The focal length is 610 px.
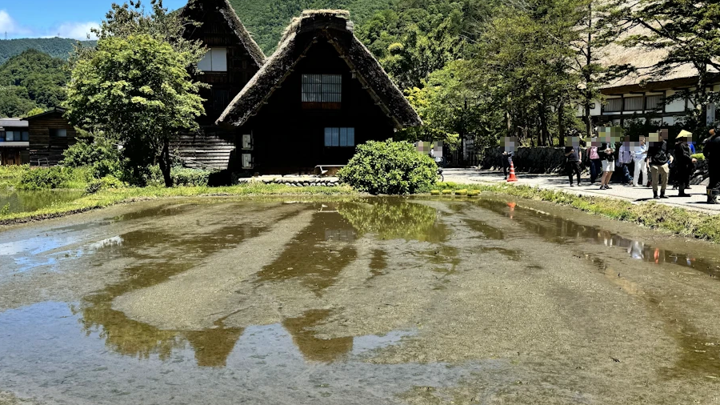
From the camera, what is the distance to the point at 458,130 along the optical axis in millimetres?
36592

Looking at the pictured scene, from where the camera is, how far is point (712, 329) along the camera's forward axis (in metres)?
5.84

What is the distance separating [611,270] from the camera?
27.7ft

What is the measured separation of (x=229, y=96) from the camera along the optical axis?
1227 inches

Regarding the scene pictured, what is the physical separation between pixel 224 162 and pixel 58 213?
53.5 feet

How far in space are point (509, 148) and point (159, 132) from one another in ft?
48.2

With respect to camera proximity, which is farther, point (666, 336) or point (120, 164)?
point (120, 164)

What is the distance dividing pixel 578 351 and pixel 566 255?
4.49 m

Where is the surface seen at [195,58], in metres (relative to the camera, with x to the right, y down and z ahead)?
(-7.67, -6.69, 28.17)

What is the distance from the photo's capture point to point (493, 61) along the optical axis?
28.4 meters

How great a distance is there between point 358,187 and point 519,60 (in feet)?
37.0

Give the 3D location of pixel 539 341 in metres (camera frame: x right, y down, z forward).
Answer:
(1.59, 1.23, 5.51)

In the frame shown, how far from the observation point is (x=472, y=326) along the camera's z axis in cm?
595

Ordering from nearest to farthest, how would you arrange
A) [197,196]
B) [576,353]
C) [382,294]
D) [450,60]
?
[576,353] < [382,294] < [197,196] < [450,60]

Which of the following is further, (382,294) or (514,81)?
(514,81)

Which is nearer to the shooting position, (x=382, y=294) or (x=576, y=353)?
(x=576, y=353)

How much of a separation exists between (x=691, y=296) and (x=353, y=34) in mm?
19354

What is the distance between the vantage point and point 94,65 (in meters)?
22.2

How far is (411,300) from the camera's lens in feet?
22.7

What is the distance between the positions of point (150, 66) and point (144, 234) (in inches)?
467

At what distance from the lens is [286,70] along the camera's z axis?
932 inches

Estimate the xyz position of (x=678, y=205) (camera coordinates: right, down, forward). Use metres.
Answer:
(6.66, 0.06, 13.09)

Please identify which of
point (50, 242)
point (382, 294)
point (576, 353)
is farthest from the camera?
point (50, 242)
